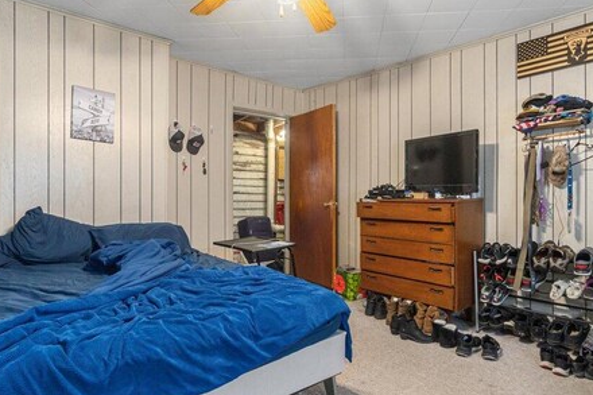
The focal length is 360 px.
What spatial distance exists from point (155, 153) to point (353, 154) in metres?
2.30

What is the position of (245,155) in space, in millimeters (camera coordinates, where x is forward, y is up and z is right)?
(6296, 723, -862)

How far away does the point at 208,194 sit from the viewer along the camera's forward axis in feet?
13.6

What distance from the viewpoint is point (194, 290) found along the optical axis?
1.80 m

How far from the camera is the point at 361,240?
11.7 ft

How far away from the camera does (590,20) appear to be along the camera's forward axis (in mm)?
2700

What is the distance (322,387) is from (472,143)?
2.27m

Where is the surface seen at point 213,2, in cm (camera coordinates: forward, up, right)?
(208, 112, -47)

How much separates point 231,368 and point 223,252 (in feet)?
9.73

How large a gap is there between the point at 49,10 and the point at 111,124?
0.94m

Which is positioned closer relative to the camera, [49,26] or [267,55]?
[49,26]

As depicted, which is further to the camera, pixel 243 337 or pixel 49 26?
pixel 49 26

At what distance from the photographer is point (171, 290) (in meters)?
1.82

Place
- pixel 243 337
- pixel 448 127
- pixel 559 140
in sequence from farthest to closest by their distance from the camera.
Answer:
pixel 448 127 → pixel 559 140 → pixel 243 337

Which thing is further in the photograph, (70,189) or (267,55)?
(267,55)

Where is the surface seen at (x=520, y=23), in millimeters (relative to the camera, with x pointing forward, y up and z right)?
(2961, 1444, 1869)

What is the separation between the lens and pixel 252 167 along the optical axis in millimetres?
6371

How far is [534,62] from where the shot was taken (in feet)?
9.73

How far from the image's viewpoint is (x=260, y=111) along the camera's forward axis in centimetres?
469

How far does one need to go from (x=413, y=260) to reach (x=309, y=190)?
6.03ft

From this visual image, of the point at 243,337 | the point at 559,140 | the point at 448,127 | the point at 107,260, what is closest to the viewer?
the point at 243,337

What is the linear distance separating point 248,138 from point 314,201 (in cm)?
233

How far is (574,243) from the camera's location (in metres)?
2.78
